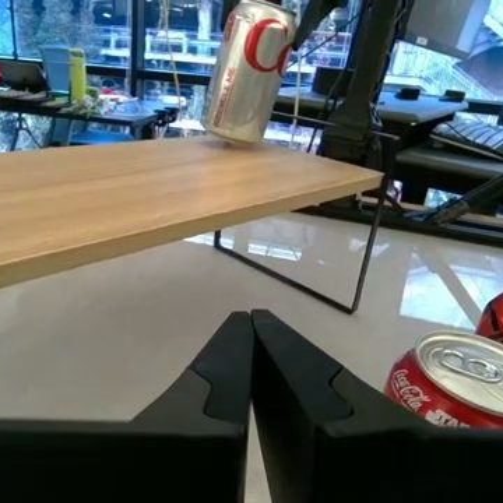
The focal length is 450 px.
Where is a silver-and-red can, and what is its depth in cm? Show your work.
Position in the image: (260, 28)
Edges: (216, 62), (281, 80)
Span in pixels = √((281 - 216)² + (80 - 62)²) = 67 px
Actual span ≈ 6.2 cm
Depth = focal length · actual span / span in pixels = 450 · 6.2 / 67 = 41.6 cm
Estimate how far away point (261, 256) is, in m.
0.585
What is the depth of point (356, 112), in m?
0.663
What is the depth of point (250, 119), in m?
0.426
